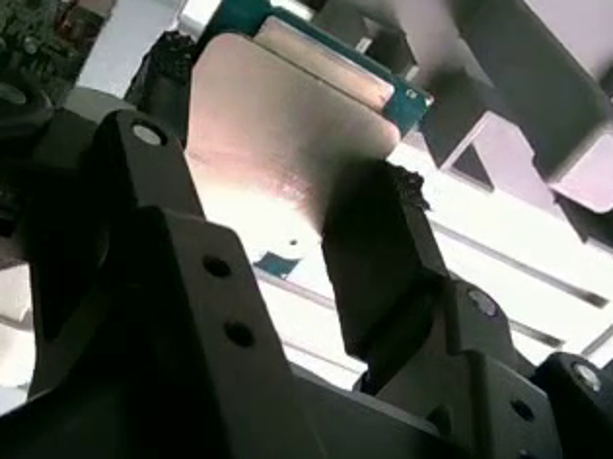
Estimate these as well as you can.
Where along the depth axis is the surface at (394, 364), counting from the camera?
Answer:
It's about 0.125 m away.
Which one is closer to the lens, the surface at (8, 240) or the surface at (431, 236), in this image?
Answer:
Looks like the surface at (8, 240).
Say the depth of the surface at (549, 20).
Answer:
0.379 m or so.
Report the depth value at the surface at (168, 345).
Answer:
The surface at (168, 345) sits about 0.077 m away.
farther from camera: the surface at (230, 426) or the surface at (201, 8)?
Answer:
It would be the surface at (201, 8).
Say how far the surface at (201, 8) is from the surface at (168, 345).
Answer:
Around 0.311 m, point to point.
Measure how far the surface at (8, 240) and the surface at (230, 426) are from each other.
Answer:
approx 0.051 m
